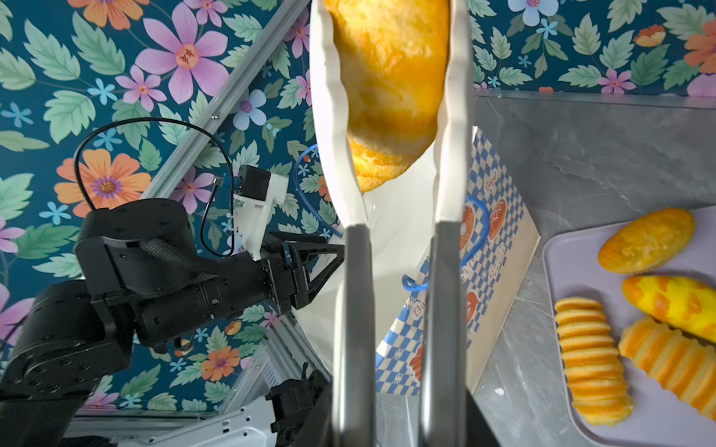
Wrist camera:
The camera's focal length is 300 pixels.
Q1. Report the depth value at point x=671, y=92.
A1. Approximately 43.8 centimetres.

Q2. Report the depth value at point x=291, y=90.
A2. Approximately 67.9 centimetres.

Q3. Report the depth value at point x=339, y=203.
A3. Approximately 8.5 centimetres.

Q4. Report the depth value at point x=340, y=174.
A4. Approximately 8.7 centimetres.

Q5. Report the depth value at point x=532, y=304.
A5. Approximately 44.7 centimetres.

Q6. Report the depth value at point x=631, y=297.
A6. Approximately 34.8 centimetres.

